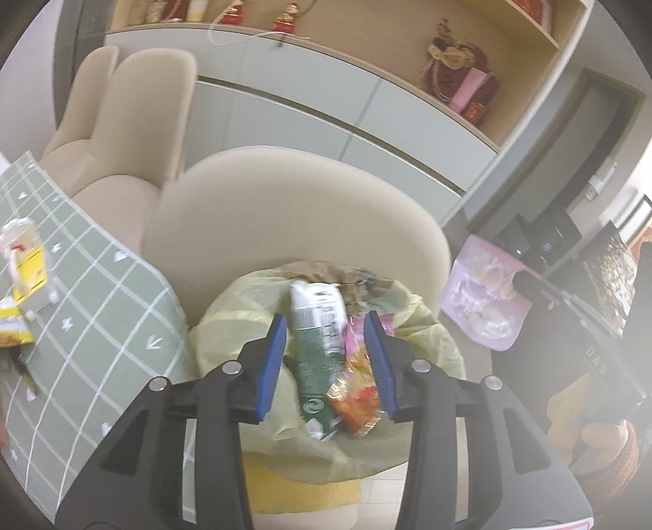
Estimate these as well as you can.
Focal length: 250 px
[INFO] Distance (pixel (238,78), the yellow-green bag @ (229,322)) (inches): 30.1
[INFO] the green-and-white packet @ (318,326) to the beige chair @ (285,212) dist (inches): 4.3
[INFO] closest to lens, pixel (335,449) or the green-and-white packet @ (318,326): pixel (335,449)
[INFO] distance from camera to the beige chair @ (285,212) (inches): 9.2
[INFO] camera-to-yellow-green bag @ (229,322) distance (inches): 7.2
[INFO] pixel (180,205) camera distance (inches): 7.8
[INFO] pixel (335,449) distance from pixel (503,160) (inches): 105.1
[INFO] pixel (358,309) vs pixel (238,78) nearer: pixel (358,309)
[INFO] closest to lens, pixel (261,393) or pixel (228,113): pixel (261,393)
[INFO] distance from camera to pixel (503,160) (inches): 72.0
